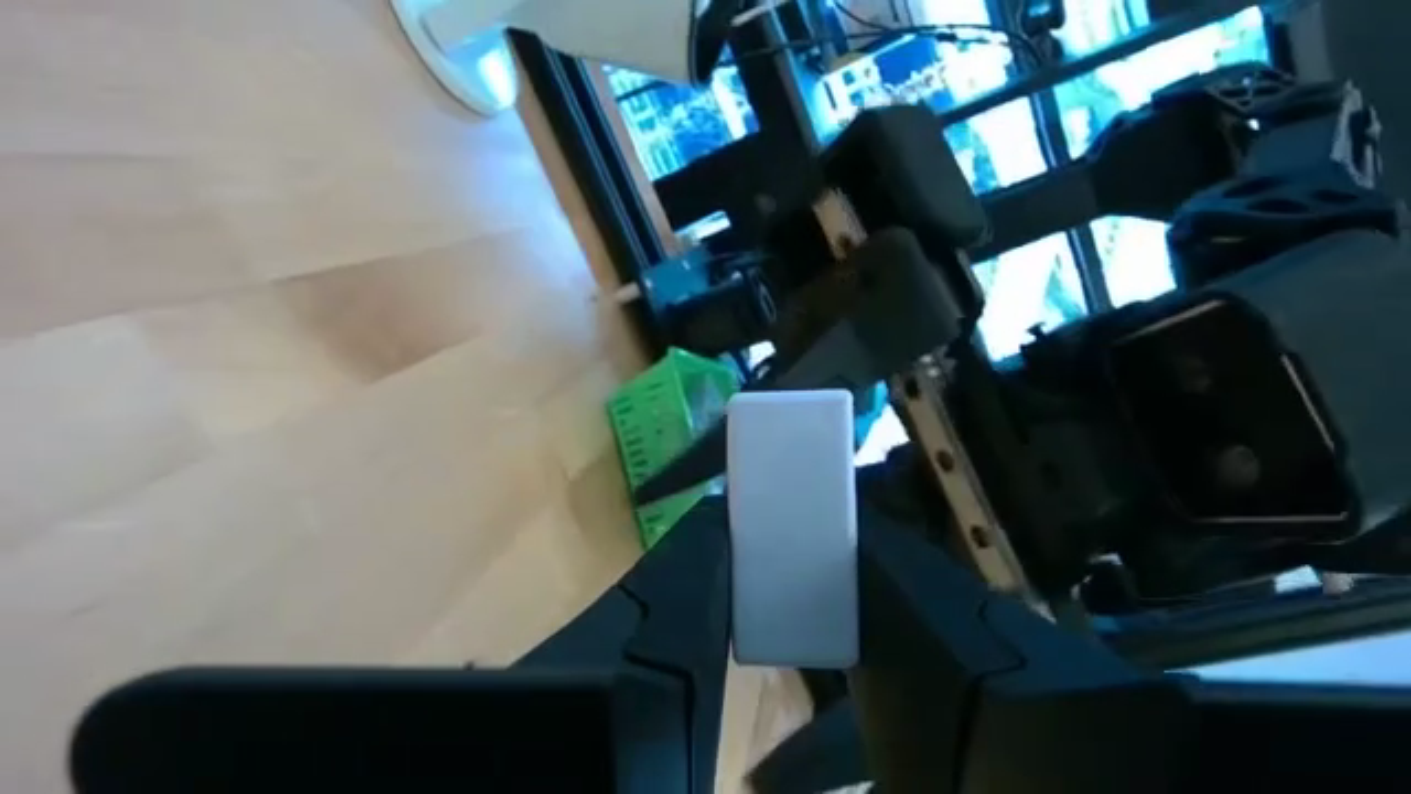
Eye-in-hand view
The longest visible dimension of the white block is 34 mm.
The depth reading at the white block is 90 mm.
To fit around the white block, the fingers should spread 16 mm.
